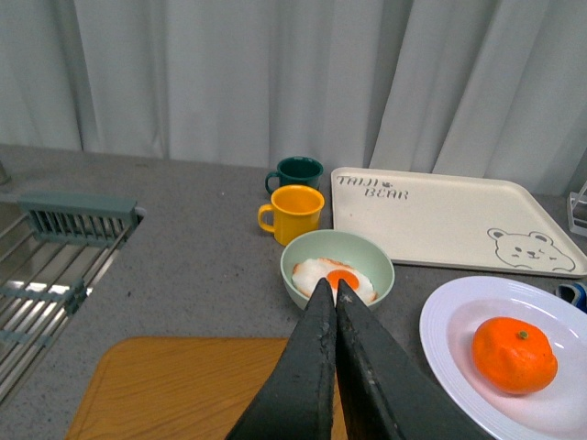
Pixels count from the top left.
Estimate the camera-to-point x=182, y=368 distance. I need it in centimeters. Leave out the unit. 35.9
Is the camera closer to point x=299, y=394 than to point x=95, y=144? Yes
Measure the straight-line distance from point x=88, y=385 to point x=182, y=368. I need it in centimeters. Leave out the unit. 8.6
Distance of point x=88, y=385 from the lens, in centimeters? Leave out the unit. 34.3
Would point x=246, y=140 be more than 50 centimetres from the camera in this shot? Yes
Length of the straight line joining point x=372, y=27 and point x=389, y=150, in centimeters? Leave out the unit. 21.6
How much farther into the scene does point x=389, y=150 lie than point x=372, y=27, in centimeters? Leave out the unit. 11.8
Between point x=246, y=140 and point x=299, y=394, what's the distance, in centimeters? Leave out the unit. 68.7
